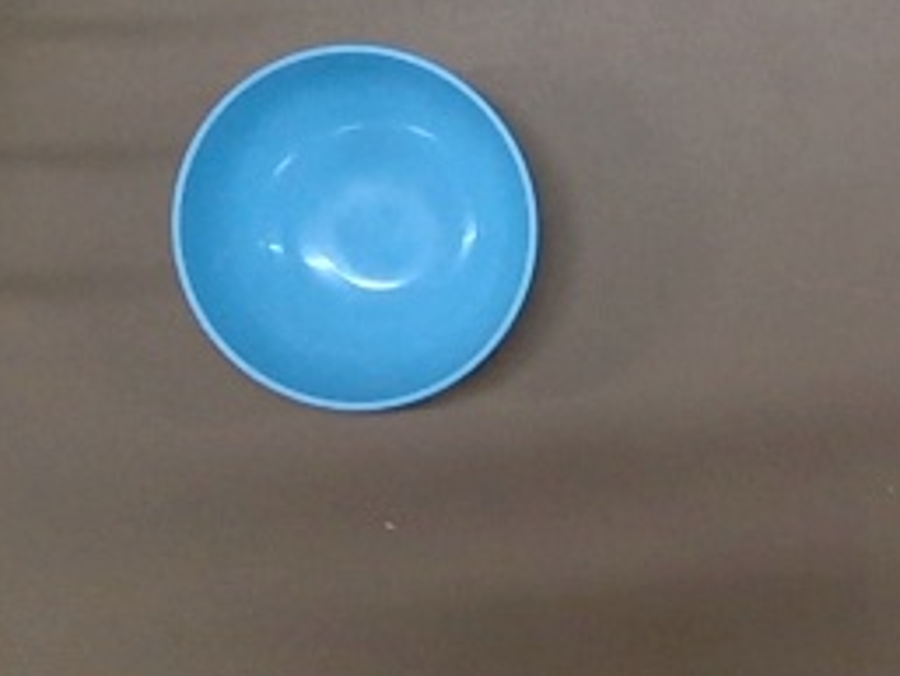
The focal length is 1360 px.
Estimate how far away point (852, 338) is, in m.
0.552
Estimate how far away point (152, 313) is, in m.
0.550
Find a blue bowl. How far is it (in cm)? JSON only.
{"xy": [351, 215], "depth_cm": 53.5}
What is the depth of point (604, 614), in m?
0.558
